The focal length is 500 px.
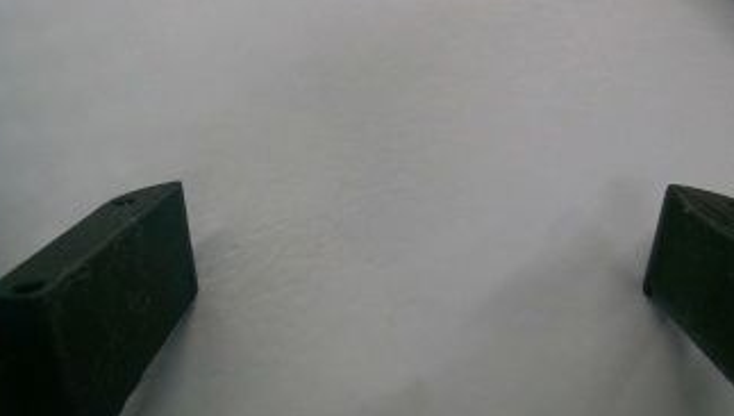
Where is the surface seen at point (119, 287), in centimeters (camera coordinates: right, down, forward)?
(-3.4, 1.1, 6.9)

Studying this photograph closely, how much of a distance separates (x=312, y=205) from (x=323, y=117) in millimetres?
23

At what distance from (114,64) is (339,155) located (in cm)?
6.2

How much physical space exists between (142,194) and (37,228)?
0.041m

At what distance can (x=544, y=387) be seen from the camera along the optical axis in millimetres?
89

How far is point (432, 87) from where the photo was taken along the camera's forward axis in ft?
0.391

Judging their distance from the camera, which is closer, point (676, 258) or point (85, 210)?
point (676, 258)

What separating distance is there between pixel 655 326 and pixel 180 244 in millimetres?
90

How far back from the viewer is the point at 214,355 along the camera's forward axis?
0.094 meters

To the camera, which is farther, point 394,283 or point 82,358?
point 394,283

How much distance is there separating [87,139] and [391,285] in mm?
77

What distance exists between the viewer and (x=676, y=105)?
116mm

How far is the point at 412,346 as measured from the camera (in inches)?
3.67

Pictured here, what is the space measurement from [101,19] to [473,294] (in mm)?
116

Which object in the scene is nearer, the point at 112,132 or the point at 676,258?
the point at 676,258

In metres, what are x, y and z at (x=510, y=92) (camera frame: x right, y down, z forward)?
(0.035, -0.028, 0.118)

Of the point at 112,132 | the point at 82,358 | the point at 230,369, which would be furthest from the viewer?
the point at 112,132

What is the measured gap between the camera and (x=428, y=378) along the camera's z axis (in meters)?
0.091

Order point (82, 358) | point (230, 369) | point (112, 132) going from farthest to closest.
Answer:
point (112, 132), point (230, 369), point (82, 358)

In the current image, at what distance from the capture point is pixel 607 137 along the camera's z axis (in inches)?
4.43

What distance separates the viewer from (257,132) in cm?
11.5

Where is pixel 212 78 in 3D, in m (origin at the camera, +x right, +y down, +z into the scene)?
(-0.037, -0.031, 0.122)

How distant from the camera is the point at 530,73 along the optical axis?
121mm
